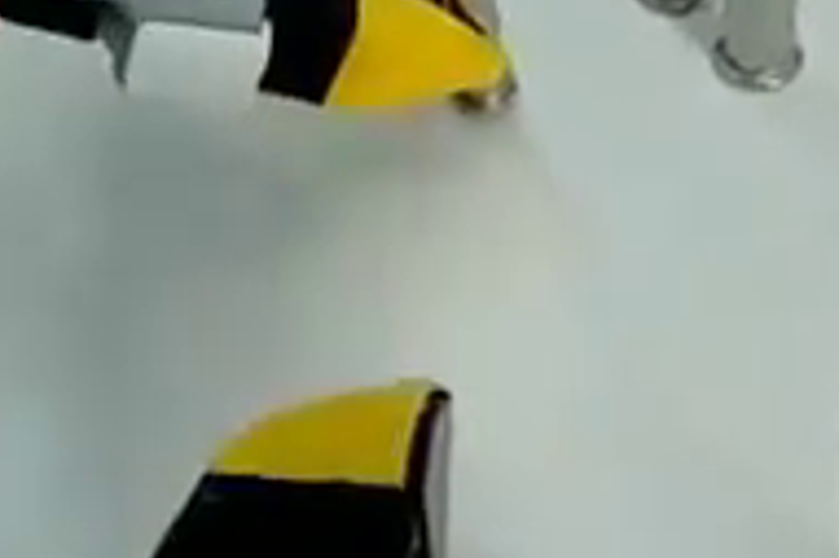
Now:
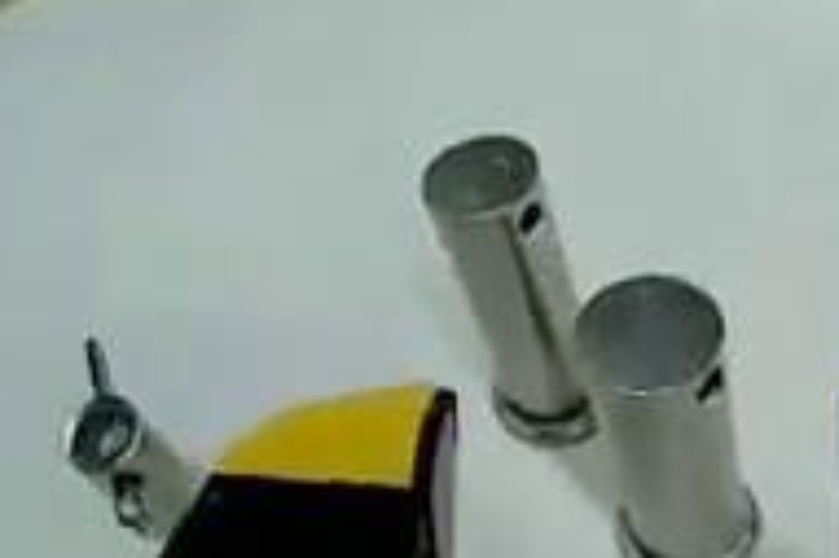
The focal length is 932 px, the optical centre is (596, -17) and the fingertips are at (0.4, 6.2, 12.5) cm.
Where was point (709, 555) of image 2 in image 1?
[774, 62]
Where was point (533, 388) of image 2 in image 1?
out of view
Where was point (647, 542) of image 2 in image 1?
[737, 57]
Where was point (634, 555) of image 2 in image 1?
[726, 70]
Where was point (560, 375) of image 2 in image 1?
out of view
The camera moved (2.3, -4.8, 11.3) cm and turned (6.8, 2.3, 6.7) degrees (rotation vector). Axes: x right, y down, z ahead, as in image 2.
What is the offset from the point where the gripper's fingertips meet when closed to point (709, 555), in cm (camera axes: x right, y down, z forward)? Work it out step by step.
Same point in image 1: (774, 62)
Lens distortion: too large to triangulate
Depth by eye ~ 13.3 cm
Right of the camera ~ 1.9 cm
Down from the camera ~ 9.5 cm
From the fingertips = (right, down, depth) - fingertips = (1.9, 9.5, 13.3) - (0.4, 6.2, 12.5) = (1.5, 3.3, 0.8) cm
Between the fingers? no
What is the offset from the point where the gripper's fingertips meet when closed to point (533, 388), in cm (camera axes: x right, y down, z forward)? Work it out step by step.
Same point in image 1: out of view, so can't triangulate
Depth by eye ~ 16.0 cm
Right of the camera ~ -1.2 cm
Down from the camera ~ 7.5 cm
From the fingertips = (right, down, depth) - fingertips = (-1.2, 7.5, 16.0) - (0.4, 6.2, 12.5) = (-1.6, 1.3, 3.5) cm
Between the fingers? no
